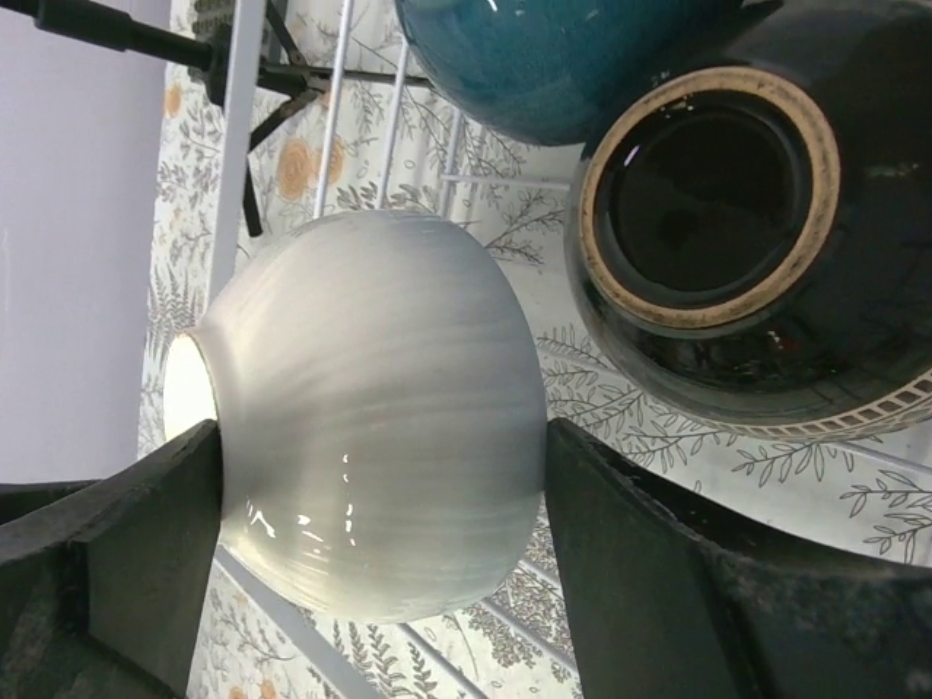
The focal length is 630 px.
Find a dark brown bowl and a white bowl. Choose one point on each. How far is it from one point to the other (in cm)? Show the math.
Dark brown bowl: pixel (770, 218), depth ≈ 12.1 cm
White bowl: pixel (377, 407), depth ≈ 13.4 cm
Offset in the image plane ≈ 8.5 cm
Depth offset = 13.4 − 12.1 = 1.3 cm
Straight-line distance = √(offset in the image plane² + depth offset²) = √(8.5² + 1.3²) = 8.6 cm
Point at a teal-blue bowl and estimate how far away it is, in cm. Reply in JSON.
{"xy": [552, 57], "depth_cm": 18.1}
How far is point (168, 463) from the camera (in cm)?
11.3
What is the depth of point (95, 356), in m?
0.64
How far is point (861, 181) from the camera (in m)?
0.12
